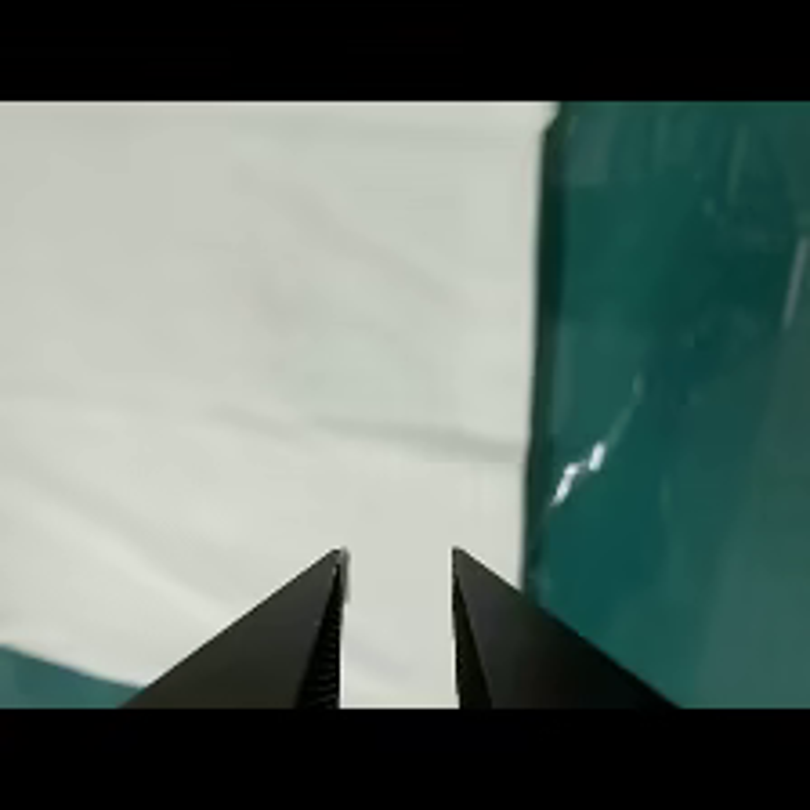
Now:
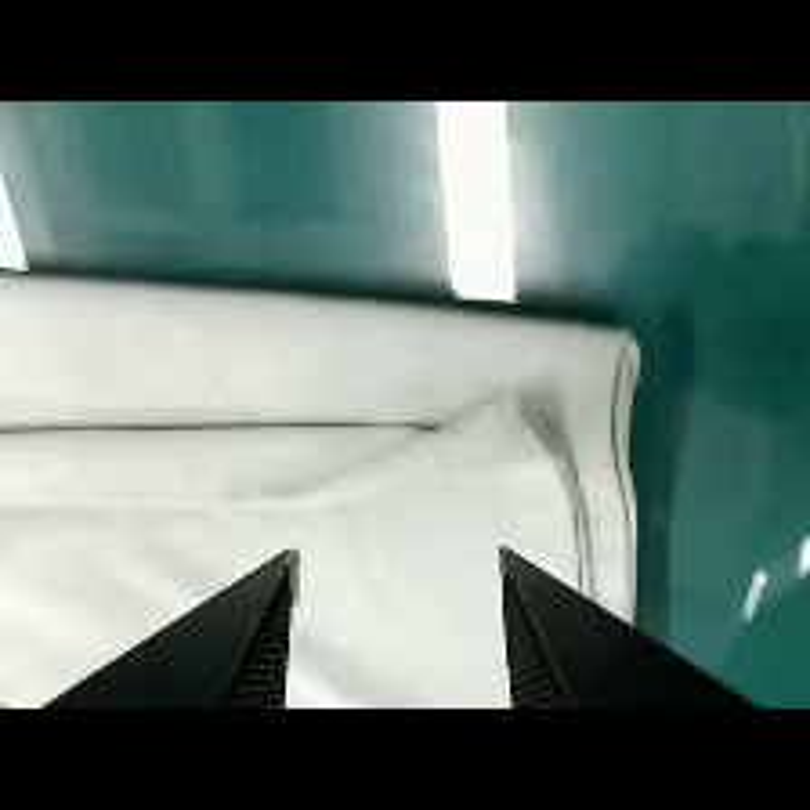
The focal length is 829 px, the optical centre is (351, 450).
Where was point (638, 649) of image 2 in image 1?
on the gripper
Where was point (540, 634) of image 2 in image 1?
on the gripper
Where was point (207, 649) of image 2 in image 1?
on the gripper
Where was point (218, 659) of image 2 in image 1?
on the gripper
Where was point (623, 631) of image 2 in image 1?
on the gripper
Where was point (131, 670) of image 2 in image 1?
on the gripper
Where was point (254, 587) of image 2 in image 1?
on the gripper
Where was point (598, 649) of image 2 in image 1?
on the gripper
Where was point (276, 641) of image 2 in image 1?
on the gripper
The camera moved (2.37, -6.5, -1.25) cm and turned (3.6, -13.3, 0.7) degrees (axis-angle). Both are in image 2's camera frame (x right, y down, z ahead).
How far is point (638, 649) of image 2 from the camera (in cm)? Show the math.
Match in image 1: it moves with the camera, so can't triangulate
Depth: about 11.8 cm
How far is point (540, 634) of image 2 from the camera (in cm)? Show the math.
Match in image 1: it moves with the camera, so can't triangulate
Depth: about 13.1 cm
